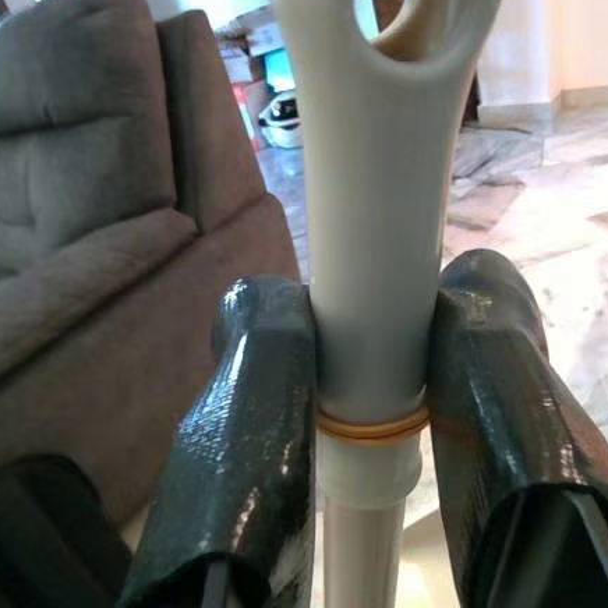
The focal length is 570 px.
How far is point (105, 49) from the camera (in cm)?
89.4
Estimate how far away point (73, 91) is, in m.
0.926
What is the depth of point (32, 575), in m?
0.768
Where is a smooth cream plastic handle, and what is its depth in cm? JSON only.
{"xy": [380, 102], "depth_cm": 6.5}
